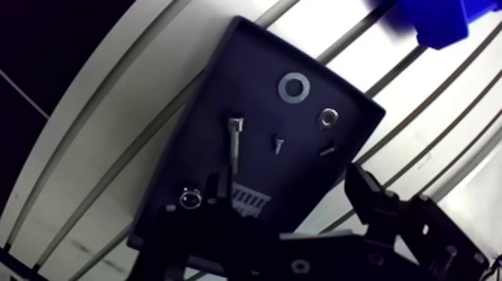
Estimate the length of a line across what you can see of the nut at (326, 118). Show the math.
Physical size: about 1.7 cm
Endpoints: (320, 125), (335, 110)
Apparent size = sqrt((335 - 320)^2 + (125 - 110)^2) = 21 px
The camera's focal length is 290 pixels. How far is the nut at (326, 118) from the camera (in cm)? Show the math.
Distance = focal length * physical size / apparent size = 290 * 1.7 / 21 = 23.5 cm
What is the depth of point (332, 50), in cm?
20.3
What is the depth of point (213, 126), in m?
0.212
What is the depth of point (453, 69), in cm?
20.9
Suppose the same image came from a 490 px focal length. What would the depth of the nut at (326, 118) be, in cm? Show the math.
Distance = focal length * physical size / apparent size = 490 * 1.7 / 21 = 39.7 cm
